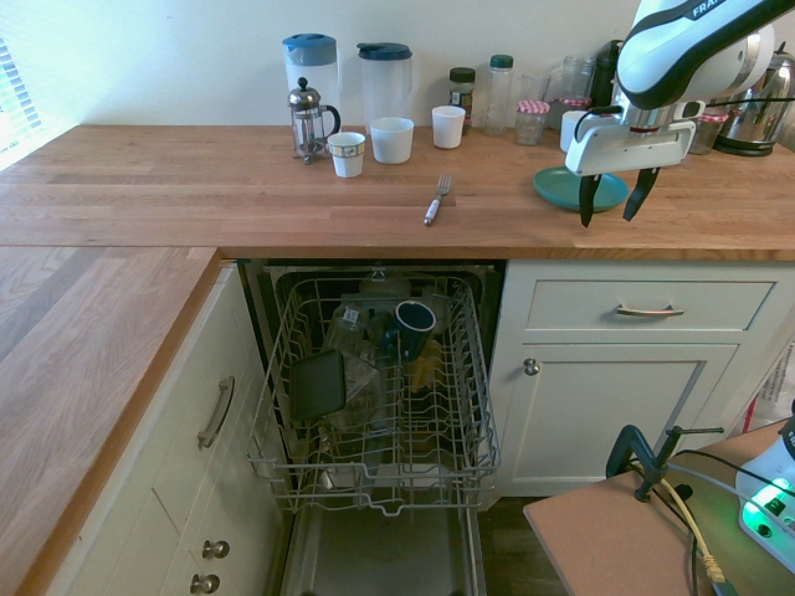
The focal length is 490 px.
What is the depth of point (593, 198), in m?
0.774
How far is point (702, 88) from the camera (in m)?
0.561
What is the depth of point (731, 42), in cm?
48.7
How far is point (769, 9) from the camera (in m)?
0.447
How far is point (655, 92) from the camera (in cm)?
55.3
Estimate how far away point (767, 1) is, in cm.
44.5
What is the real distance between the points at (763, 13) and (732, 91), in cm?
15.3
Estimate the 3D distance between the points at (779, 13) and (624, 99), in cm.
23.9
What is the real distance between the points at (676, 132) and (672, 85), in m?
0.230
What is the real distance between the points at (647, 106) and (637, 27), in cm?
8.6
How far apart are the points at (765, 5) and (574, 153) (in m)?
0.289
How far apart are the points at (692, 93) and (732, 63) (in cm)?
4.8
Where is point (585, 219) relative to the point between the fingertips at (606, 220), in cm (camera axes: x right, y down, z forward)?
-4.5, 0.2, -2.5
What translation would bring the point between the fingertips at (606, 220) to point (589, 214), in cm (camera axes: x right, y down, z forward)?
-4.2, -0.5, -3.3
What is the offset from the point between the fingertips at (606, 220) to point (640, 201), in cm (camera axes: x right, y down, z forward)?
4.7, -2.8, -1.9
